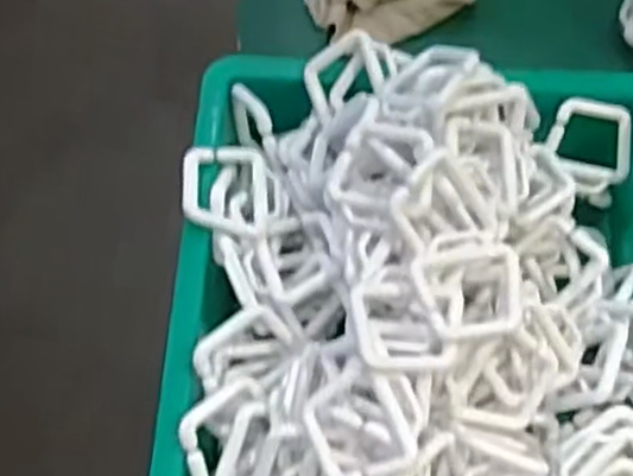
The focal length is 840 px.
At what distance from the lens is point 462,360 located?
389 mm

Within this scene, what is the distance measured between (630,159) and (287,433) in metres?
0.257

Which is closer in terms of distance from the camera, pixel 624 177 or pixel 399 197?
pixel 399 197

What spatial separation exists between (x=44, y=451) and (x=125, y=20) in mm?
792

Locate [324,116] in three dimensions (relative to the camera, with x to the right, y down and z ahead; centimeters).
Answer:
(0.6, -6.8, 47.4)

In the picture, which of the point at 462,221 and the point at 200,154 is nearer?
the point at 462,221

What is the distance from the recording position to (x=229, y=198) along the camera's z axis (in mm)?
461

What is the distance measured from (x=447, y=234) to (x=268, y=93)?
156mm

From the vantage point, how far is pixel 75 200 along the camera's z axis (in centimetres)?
151.7

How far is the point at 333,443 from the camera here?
15.44 inches

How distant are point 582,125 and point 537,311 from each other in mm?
150

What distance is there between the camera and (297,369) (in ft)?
1.337

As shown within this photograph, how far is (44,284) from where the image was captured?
4.801ft

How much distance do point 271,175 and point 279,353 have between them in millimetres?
99

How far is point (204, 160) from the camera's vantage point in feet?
1.509

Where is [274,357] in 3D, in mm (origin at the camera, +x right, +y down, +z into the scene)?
(-21, 63, 443)

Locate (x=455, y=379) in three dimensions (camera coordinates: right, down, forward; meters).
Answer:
(0.066, 0.067, 0.391)

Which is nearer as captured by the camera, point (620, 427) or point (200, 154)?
point (620, 427)

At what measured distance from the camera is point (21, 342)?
4.702 ft

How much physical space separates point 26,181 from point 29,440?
0.435m

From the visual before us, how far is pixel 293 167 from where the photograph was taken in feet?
1.538
